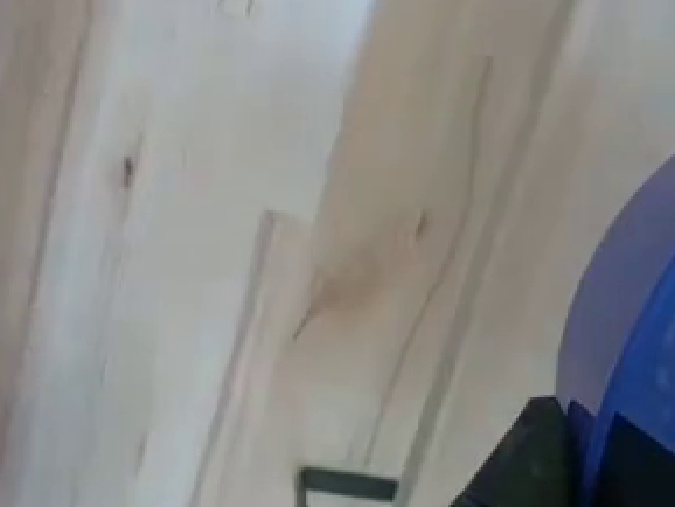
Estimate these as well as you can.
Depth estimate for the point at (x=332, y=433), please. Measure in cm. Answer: 34.5 centimeters
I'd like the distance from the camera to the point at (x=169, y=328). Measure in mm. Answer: 328 millimeters
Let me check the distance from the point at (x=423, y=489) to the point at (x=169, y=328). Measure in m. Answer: 0.137 meters
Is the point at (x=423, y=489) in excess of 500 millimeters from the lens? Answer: No
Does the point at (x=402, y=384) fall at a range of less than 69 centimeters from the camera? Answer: Yes
